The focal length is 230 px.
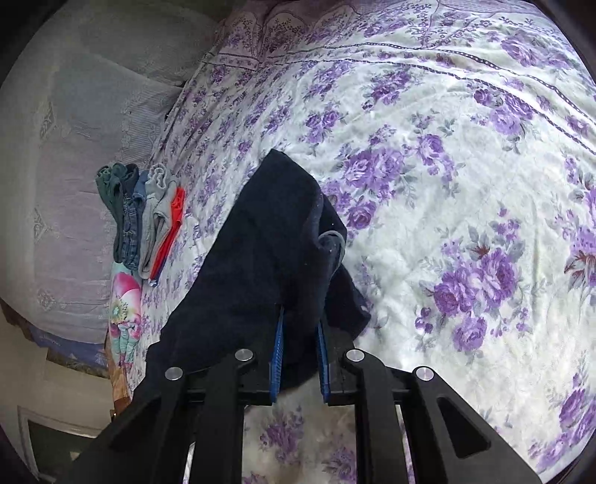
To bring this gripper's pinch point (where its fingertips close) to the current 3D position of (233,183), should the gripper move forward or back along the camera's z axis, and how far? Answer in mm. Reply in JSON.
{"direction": "forward", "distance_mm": 161}

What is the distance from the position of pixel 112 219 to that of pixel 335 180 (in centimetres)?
93.4

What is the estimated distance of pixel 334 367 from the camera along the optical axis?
2.81 inches

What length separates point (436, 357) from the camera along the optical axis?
8.0cm

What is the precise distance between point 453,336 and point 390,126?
0.435ft

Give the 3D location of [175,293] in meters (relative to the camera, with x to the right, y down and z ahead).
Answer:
(-0.217, 0.068, 0.355)

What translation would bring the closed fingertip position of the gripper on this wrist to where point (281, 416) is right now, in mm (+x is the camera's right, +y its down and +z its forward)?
(-14, 80, 5)

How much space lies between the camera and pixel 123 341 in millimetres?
574

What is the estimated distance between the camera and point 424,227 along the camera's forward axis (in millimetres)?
101

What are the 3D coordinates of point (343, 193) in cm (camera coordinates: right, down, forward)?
(2.8, -4.0, 14.5)

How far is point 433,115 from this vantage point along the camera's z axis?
4.16 inches

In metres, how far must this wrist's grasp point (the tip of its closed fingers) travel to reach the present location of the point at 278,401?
0.07

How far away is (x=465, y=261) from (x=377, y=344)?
2.29 inches

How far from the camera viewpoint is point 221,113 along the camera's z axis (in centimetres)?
45.1

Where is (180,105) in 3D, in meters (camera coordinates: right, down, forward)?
(-0.341, -0.422, 0.489)

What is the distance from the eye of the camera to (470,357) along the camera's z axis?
0.07 m

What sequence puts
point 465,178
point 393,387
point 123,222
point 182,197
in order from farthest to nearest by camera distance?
point 182,197, point 123,222, point 465,178, point 393,387

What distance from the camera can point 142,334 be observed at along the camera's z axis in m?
0.51

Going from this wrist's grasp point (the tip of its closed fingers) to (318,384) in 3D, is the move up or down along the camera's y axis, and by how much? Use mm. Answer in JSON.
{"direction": "down", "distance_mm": 42}

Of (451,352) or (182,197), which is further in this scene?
(182,197)

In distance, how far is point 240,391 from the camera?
6.1cm

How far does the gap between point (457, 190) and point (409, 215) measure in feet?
0.10

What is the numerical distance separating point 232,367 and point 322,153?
0.17 metres

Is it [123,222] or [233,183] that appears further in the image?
[123,222]

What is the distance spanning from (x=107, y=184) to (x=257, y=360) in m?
0.52

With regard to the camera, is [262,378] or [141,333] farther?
[141,333]

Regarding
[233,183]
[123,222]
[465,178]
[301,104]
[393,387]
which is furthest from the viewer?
[123,222]
